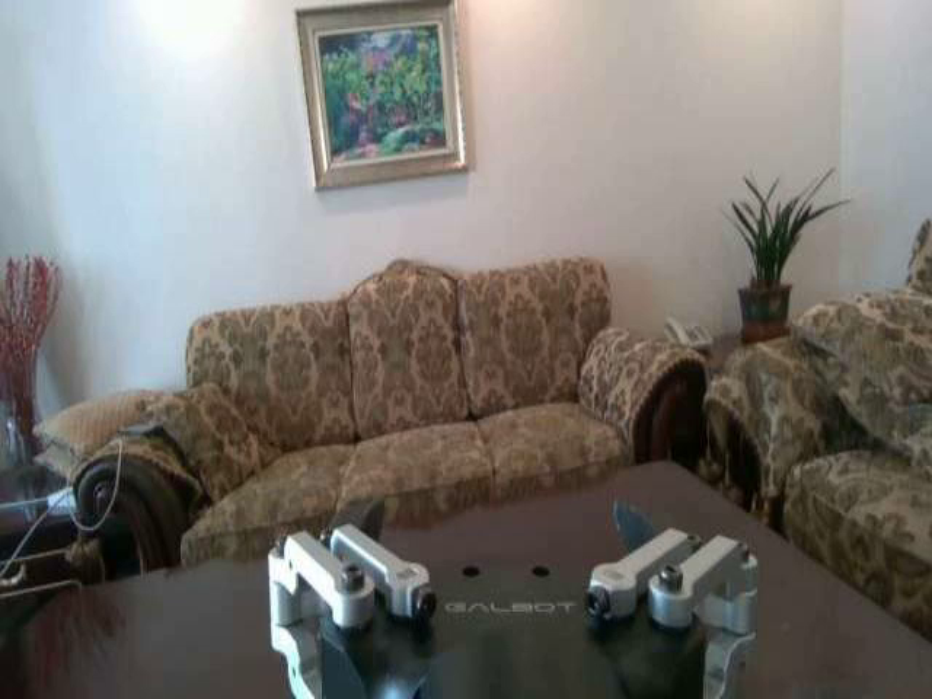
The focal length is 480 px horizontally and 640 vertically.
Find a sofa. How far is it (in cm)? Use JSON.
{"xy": [423, 407], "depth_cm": 227.5}
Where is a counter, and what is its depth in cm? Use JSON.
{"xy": [816, 612], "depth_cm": 79.9}
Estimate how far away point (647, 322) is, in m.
2.731
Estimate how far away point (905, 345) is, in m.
1.327
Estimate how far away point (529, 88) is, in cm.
256.3
